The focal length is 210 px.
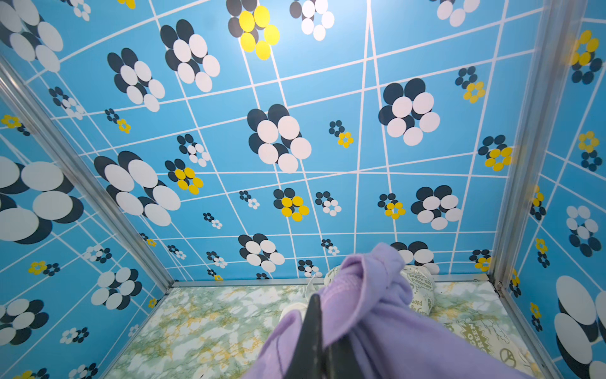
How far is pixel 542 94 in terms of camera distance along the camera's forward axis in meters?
0.39

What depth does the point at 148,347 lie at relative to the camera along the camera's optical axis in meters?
0.66

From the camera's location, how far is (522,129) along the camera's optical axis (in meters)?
0.44

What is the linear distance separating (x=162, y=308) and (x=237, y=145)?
66.5 centimetres

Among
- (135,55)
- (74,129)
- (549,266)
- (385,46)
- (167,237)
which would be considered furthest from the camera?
(167,237)

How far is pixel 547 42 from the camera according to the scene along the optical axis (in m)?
0.36

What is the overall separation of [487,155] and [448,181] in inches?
3.67

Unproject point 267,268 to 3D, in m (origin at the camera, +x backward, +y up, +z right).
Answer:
(-0.783, -0.295, -0.194)

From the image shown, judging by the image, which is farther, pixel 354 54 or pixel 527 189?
pixel 527 189

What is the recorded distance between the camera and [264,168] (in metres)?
0.59

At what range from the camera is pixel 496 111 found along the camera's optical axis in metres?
0.43

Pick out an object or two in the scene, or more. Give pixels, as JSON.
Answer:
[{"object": "cloth", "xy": [377, 311]}]

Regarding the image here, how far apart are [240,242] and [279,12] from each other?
63.3 cm

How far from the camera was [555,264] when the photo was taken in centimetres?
43.4

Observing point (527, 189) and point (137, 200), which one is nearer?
point (527, 189)

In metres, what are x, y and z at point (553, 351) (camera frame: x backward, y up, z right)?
(-0.459, -0.344, 0.508)

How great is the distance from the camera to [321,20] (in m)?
0.41

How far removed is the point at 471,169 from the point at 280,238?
1.848 ft
